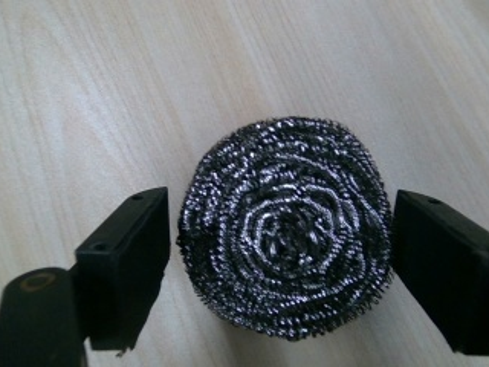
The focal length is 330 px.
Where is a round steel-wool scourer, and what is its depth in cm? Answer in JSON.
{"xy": [284, 242], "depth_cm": 9.2}
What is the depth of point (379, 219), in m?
0.09
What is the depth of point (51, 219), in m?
0.12
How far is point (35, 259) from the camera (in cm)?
12.1
